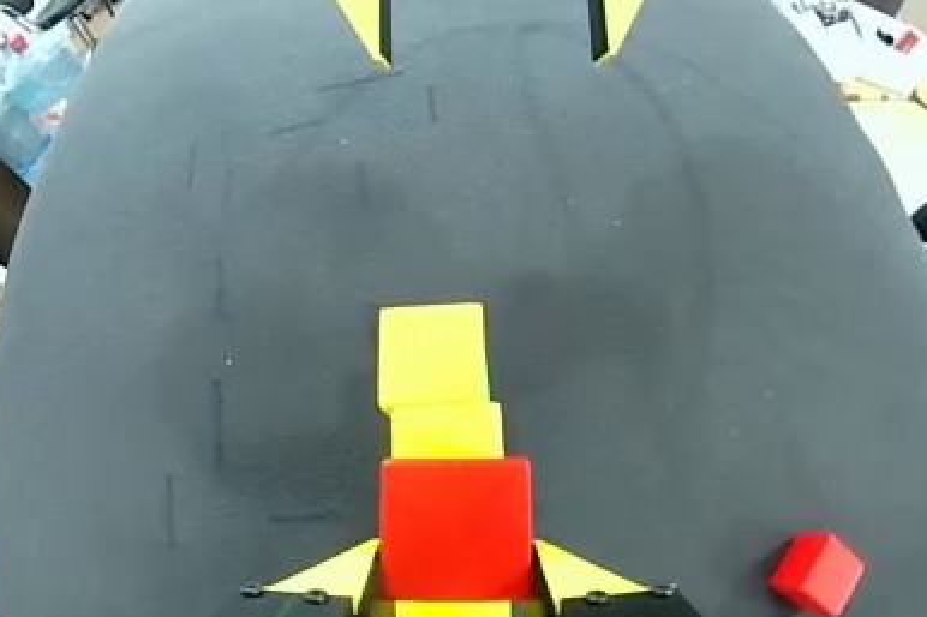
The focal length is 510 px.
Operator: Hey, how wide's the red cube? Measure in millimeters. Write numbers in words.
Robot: thirty-three millimetres
